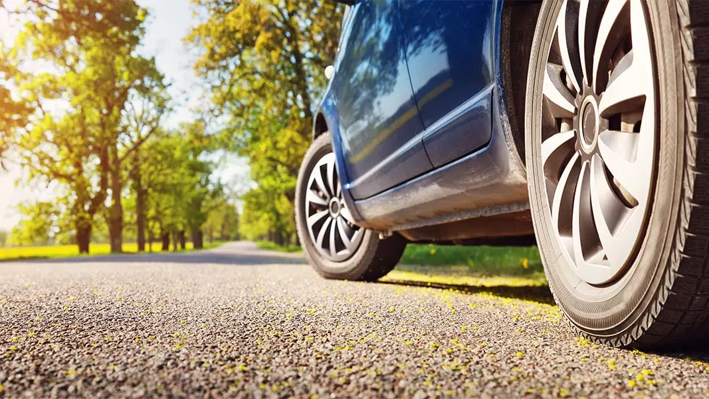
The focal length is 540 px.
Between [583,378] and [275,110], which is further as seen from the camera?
[275,110]

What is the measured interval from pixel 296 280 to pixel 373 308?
188cm

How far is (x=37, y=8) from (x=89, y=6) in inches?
40.7

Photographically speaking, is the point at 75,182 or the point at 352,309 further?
the point at 75,182

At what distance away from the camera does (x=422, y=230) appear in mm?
3773

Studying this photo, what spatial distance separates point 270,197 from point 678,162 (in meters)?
29.7

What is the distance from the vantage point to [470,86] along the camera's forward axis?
2.29 m

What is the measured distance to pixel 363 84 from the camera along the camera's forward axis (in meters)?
3.37

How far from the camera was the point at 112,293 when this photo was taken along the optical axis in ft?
11.0

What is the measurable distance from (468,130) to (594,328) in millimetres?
981

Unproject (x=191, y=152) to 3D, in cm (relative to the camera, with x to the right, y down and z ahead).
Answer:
(-1021, -294, 3381)

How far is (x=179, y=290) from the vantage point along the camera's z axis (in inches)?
144

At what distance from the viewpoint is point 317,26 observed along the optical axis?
13.0 meters

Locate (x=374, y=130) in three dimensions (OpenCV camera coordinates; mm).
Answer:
(122, -425, 3301)

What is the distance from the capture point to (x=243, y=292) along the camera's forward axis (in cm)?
348

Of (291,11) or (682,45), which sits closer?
(682,45)

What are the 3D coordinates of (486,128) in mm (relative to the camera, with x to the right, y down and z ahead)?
(547, -294, 2242)

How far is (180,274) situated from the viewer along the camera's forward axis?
5426mm

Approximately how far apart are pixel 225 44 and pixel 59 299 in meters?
11.5

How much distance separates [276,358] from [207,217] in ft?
127

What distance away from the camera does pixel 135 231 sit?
36344mm

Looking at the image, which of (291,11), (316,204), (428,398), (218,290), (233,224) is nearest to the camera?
(428,398)

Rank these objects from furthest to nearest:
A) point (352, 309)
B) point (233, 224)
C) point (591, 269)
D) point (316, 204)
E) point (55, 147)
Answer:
point (233, 224), point (55, 147), point (316, 204), point (352, 309), point (591, 269)
